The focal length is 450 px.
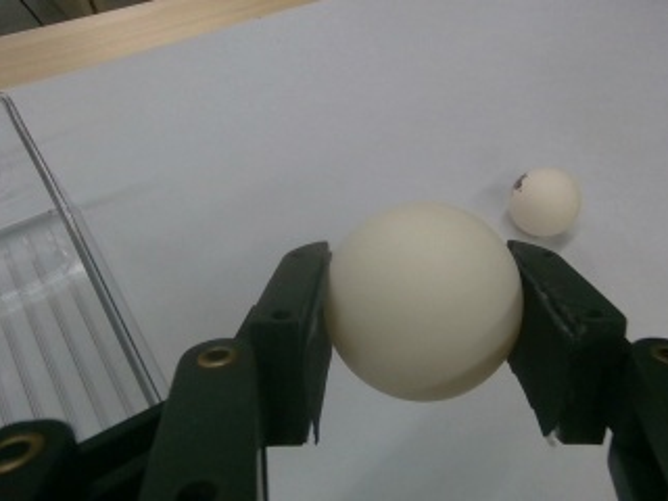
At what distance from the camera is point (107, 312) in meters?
0.23

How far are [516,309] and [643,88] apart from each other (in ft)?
1.27

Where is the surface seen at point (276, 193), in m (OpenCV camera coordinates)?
(-0.033, -0.034, 0.275)

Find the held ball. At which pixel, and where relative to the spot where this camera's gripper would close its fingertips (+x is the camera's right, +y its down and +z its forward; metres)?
[543,199], offset (0.095, -0.035, 0.125)

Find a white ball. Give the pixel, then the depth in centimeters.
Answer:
(424, 301), 6.8 centimeters

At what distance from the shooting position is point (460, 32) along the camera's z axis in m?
0.38

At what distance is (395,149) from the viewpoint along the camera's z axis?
0.30 metres

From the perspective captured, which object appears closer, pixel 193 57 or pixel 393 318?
pixel 393 318

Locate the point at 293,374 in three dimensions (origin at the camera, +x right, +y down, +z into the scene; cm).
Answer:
(-0.7, 2.1, 7.6)

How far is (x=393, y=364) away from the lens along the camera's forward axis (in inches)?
2.76

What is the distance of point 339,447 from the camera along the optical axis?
19.6cm

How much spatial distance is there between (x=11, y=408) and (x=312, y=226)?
0.16 meters

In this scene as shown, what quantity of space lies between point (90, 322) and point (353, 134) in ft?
0.62

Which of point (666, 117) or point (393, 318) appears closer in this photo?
point (393, 318)

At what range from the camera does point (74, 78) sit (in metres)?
0.32

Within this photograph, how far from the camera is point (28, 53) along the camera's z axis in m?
0.37

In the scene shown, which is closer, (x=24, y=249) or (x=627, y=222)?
(x=24, y=249)

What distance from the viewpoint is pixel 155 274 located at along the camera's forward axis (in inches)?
9.53

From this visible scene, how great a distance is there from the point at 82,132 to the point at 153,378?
173 millimetres
